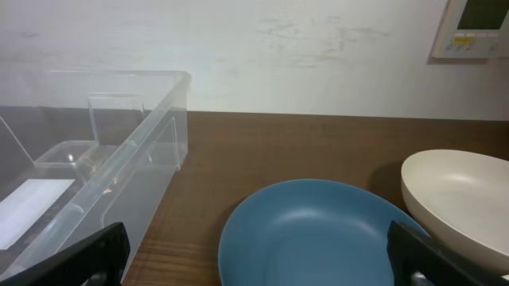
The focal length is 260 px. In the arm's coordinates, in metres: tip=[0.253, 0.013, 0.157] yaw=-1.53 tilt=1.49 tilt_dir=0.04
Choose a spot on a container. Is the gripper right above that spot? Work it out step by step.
Container: pixel (136, 151)
Spot straight below the gripper: below the image
Error right in the image ≈ -0.109 m
Error up in the image ≈ 0.142 m
Image right, in the arm's axes = (cos(yaw), sin(yaw)) = (cos(-1.53), sin(-1.53)) = (0.041, -0.999)
Image up, in the arm's axes = (-sin(yaw), cos(yaw)) = (0.999, 0.041)
Move = error right × image right + error up × image up = -0.109 × (0.041, -0.999) + 0.142 × (0.999, 0.041) = (0.137, 0.115) m
Goal = tip + move = (0.253, 0.013) + (0.137, 0.115) = (0.390, 0.128) m
Length of the move = √(0.137² + 0.115²) = 0.179 m
Lined up (within 0.02 m)? 0.179 ≥ 0.02, so no
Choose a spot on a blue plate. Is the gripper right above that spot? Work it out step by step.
Blue plate: pixel (318, 231)
Spot straight below the gripper: below the image
Error right in the image ≈ 0.079 m
Error up in the image ≈ 0.151 m
Image right, in the arm's axes = (cos(yaw), sin(yaw)) = (cos(-1.53), sin(-1.53)) = (0.041, -0.999)
Image up, in the arm's axes = (-sin(yaw), cos(yaw)) = (0.999, 0.041)
Move = error right × image right + error up × image up = 0.079 × (0.041, -0.999) + 0.151 × (0.999, 0.041) = (0.154, -0.073) m
Goal = tip + move = (0.253, 0.013) + (0.154, -0.073) = (0.407, -0.060) m
Length of the move = √(0.154² + (-0.073)²) = 0.170 m
Lined up (within 0.02 m)? 0.170 ≥ 0.02, so no
